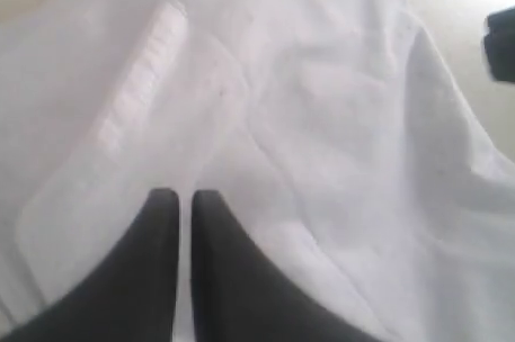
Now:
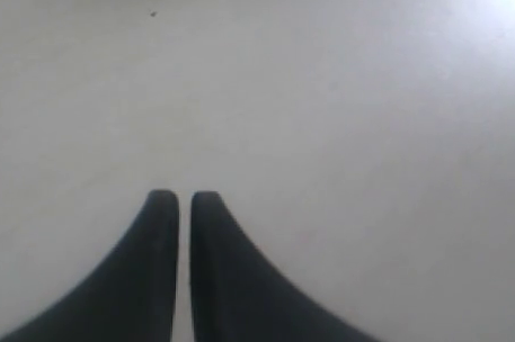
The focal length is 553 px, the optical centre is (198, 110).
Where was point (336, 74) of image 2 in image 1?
[422, 269]
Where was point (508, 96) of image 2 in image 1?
out of view
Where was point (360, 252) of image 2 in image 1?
out of view
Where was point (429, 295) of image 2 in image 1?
out of view
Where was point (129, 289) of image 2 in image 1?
on the gripper
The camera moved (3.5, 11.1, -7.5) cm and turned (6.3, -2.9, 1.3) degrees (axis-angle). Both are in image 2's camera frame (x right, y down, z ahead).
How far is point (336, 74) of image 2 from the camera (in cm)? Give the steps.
Match in image 1: (422, 269)
Lens distortion: small
Corrected for the turn = (422, 269) rotated by (-6.3, 2.9, -1.3) degrees = (469, 336)
Disparity in y = 336 - 74 = 262 px
Pixels from centre = 336 - 110 = 226 px
Depth = (focal length × move down - pixels from centre × move ahead) / disparity = (553 × 11.1 - 226 × (-7.5)) / 262 = (6138.3 - (-1695)) / 262 = 7833.3 / 262 = 29.9 cm
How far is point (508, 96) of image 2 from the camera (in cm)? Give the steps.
Match in image 1: out of view, so can't triangulate
Depth by eye ≈ 35.0 cm
